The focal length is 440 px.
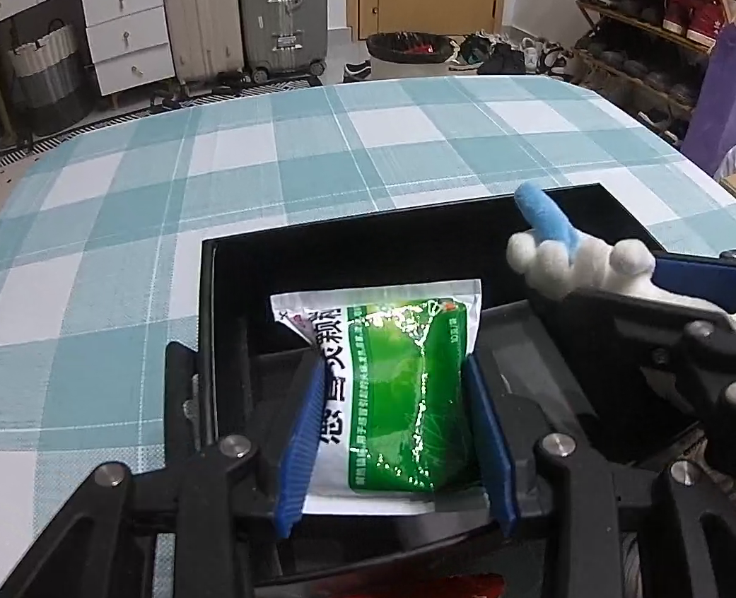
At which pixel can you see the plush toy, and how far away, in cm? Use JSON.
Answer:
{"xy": [570, 250], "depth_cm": 12.8}

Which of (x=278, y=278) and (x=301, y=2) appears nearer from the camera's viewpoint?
(x=278, y=278)

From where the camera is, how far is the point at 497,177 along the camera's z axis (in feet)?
1.021

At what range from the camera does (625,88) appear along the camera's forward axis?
1316 mm

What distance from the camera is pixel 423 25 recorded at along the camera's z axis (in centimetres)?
203.4

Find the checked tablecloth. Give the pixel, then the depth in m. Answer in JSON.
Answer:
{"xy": [259, 149], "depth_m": 0.344}

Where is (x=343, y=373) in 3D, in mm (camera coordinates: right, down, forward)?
(-7, 21, 119)

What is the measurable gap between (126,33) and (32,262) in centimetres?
159.0

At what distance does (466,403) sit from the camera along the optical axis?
0.117m

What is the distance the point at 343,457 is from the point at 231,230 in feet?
0.658

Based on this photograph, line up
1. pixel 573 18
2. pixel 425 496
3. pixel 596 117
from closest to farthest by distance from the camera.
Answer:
pixel 425 496
pixel 596 117
pixel 573 18

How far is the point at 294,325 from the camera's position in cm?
13.5

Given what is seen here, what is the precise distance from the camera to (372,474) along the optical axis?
0.350ft

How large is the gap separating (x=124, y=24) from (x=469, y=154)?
5.460ft

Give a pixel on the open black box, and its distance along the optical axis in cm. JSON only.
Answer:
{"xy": [329, 247], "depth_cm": 16.3}

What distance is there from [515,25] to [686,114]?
1.444 metres

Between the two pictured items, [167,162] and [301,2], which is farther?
[301,2]

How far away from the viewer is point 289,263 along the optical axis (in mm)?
161

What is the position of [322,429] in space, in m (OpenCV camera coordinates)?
(-0.012, 0.034, 0.110)

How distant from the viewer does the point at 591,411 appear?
6.55 inches
